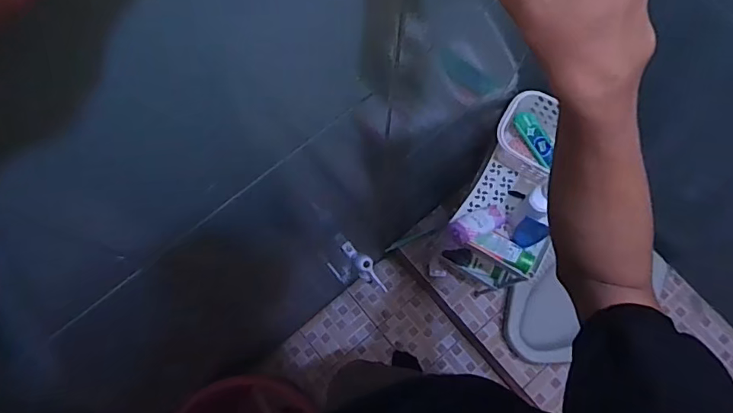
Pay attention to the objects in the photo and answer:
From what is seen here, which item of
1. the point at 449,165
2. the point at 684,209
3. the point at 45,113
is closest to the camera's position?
the point at 45,113

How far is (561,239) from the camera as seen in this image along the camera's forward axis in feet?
1.262

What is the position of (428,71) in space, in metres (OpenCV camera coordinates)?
(0.139, -0.302, 1.068)

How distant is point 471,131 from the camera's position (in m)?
1.328

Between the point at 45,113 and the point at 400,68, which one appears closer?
the point at 45,113

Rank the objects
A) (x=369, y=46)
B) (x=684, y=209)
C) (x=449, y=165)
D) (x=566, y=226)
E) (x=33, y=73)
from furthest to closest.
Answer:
(x=684, y=209) > (x=449, y=165) > (x=369, y=46) > (x=566, y=226) > (x=33, y=73)

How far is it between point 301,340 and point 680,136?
142.8 cm

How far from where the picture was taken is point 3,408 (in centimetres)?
51.2

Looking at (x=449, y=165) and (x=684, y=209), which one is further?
(x=684, y=209)

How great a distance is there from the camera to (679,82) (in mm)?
1470

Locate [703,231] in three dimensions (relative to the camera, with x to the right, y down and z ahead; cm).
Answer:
(109.8, 8.1, 155.9)

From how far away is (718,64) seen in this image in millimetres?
1368

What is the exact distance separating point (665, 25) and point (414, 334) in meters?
1.225

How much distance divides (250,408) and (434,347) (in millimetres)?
624

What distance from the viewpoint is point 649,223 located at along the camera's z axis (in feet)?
1.116

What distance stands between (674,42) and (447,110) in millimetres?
839

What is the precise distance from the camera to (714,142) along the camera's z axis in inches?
58.17

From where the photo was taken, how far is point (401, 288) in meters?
1.665

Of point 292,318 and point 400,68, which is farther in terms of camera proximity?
point 292,318

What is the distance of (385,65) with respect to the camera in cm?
104.6

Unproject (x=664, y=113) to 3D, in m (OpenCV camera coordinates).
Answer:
(0.982, -0.308, 1.579)

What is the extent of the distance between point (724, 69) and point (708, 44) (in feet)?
0.280

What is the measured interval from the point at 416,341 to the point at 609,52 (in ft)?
4.973
